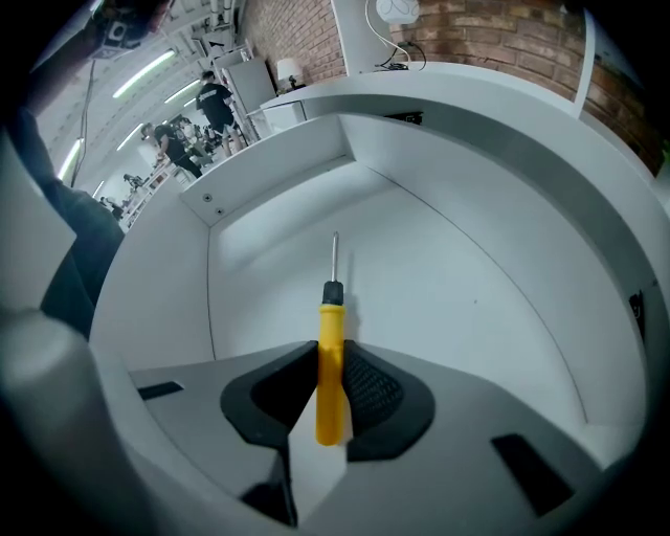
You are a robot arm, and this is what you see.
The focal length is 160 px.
Measured from the camera, the screwdriver at (331, 325) is 110 mm away.
Measured from the camera, the open drawer at (460, 314) is 106 mm away.
Measured from the camera, the spot at pixel (207, 197) is 209 mm away.
